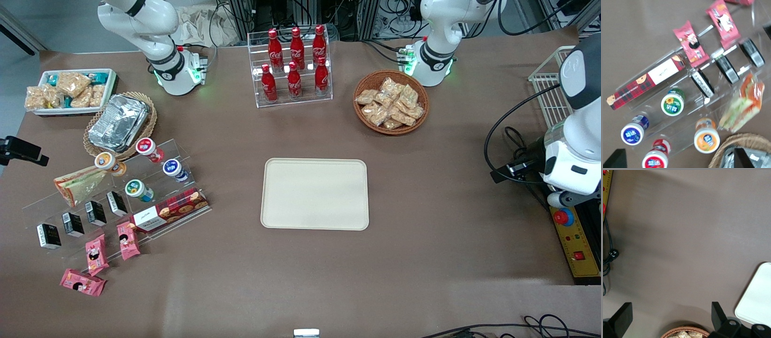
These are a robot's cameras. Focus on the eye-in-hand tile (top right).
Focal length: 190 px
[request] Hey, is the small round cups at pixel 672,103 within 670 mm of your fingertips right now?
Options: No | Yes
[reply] Yes
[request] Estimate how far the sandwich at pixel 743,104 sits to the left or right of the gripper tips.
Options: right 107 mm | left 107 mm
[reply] right 107 mm
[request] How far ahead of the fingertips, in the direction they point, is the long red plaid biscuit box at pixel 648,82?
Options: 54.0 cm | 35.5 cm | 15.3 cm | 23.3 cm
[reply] 35.5 cm
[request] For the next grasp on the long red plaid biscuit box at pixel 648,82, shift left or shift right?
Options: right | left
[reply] left
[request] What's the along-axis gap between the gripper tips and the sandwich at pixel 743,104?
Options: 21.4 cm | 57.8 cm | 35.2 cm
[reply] 21.4 cm
